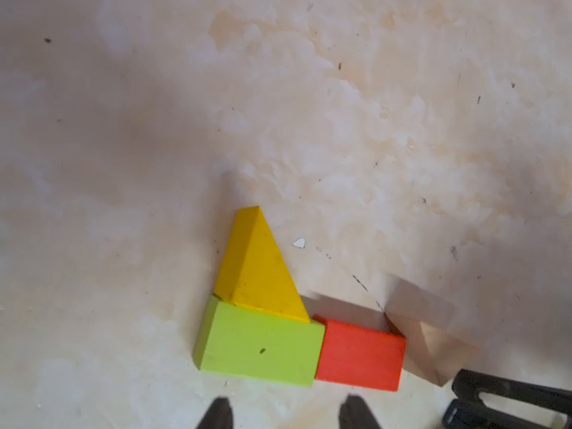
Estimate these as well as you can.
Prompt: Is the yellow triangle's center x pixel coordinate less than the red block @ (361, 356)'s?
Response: yes

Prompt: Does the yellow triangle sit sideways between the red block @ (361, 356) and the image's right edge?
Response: no

